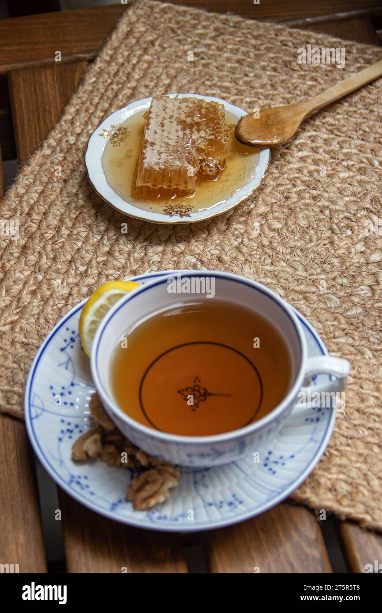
* **distance the honeycomb piece at pixel (180, 146) to the white teacup at pixel (230, 294):** 156 millimeters
* **object width the white teacup at pixel (230, 294):** 90 millimeters
* **the saucer at pixel (196, 487) width, estimated:** 134 millimeters
* **the honeycomb piece at pixel (180, 146) width, estimated:** 57 millimeters
* **estimated depth of the saucer at pixel (196, 487):** 416 millimeters
